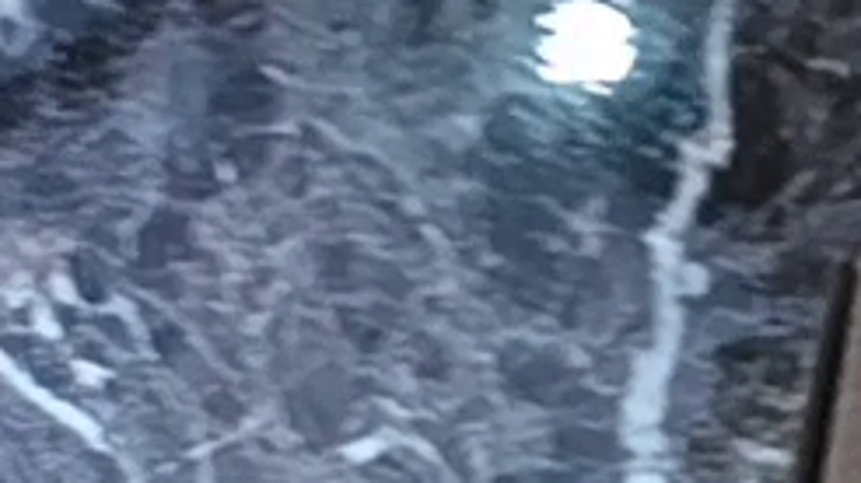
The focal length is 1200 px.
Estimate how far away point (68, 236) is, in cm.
16.5
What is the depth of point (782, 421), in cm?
14.6
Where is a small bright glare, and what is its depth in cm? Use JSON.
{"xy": [582, 47], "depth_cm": 13.0}
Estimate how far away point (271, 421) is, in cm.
17.0
